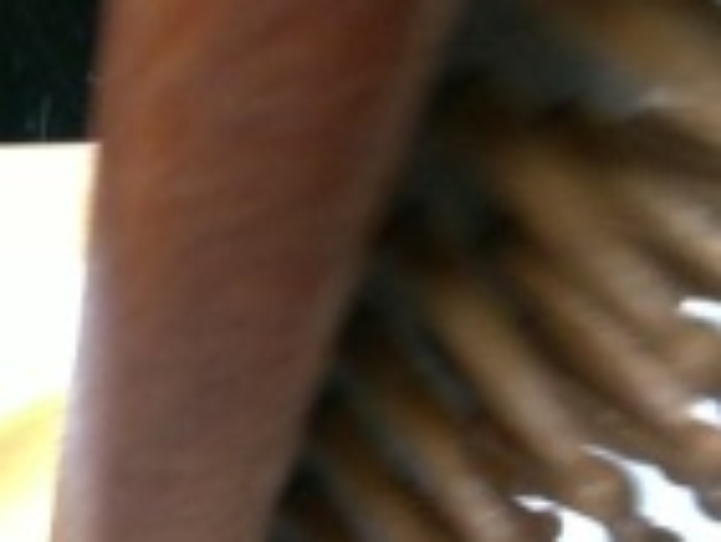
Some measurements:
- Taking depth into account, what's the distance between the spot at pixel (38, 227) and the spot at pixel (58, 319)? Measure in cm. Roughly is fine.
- 8 cm
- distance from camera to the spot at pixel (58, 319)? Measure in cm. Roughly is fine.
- About 37 cm from the camera.
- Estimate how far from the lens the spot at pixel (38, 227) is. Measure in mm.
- 428 mm, roughly.
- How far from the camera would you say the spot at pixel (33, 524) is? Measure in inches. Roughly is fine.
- 7 in or so.
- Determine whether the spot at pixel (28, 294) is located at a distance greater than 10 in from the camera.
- Yes
